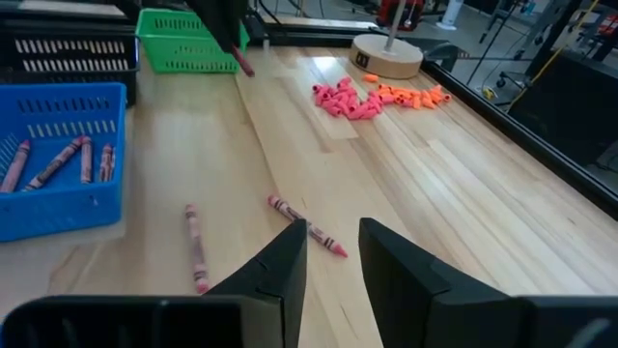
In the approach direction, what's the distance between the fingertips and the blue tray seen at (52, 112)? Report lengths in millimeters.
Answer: 212 millimeters
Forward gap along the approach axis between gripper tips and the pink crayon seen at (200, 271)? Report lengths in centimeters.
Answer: 10.5 centimeters
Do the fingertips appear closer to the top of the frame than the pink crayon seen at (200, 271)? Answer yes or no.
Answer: yes
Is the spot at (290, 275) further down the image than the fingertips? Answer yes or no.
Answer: yes
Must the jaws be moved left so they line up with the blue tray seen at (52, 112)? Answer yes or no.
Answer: yes
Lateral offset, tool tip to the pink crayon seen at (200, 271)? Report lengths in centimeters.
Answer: 9.4 centimeters to the left
